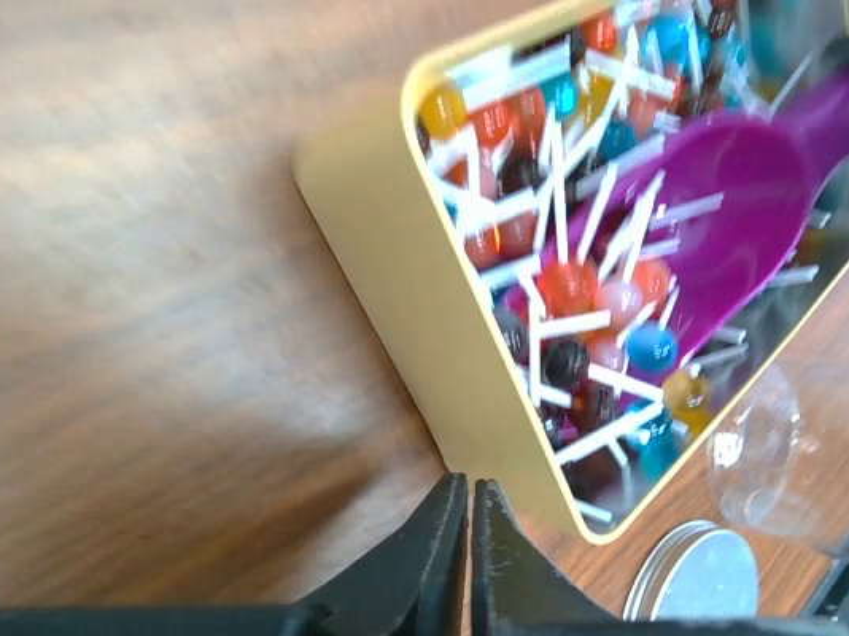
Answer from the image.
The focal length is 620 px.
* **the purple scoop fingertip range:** 5 in.
